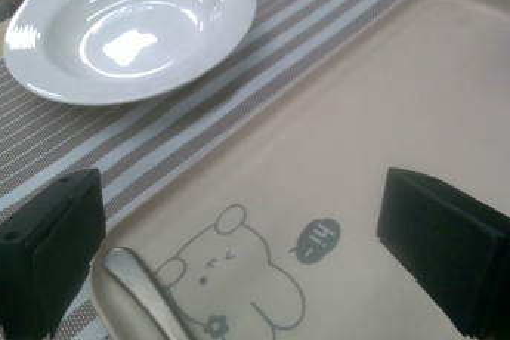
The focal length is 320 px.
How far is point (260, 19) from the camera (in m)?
0.292
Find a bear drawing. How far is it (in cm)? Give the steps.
Location: (221, 280)
Endpoints: (184, 320), (271, 259)
Apparent size = √((271 − 184)² + (320 − 259)²) = 106 px
Actual size ≈ 5.7 cm
Depth = focal length × actual size ÷ apparent size = 320 × 5.7 ÷ 106 = 17.2 cm
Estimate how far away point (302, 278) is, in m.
0.173
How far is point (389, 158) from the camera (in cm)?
20.5
